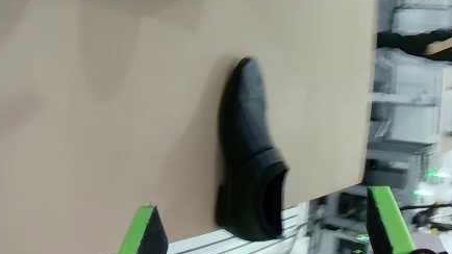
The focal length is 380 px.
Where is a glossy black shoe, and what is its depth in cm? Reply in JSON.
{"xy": [250, 197], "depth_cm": 50.9}
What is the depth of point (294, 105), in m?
0.719
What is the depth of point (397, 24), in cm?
433.9
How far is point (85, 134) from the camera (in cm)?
37.9
